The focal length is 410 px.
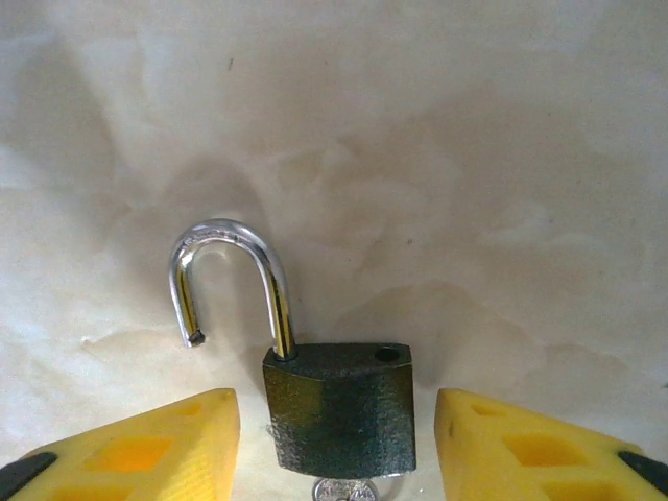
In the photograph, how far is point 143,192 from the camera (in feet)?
0.28

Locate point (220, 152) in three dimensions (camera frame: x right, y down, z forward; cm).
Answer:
(-2.3, -2.1, 8.2)

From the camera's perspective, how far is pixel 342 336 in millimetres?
94

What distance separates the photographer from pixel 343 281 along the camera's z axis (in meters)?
0.09

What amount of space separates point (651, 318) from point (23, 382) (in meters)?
0.15

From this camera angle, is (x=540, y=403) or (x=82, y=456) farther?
(x=540, y=403)

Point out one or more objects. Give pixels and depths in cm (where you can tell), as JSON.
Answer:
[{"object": "padlock", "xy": [339, 407], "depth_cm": 8.6}, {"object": "key", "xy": [344, 488]}]

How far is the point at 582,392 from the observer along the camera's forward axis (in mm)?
94

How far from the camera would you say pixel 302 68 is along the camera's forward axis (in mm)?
76

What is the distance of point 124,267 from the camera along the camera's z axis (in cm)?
9.2

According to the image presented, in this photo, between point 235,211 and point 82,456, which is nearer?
point 82,456

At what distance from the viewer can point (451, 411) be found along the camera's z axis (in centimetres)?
8.2

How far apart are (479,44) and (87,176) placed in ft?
0.27

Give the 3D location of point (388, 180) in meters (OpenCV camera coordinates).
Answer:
(0.011, -0.015, 0.082)

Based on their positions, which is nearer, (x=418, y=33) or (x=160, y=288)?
(x=418, y=33)

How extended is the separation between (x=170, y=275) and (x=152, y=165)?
0.02 metres

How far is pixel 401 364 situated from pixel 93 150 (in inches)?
3.04

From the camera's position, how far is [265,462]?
0.11 meters
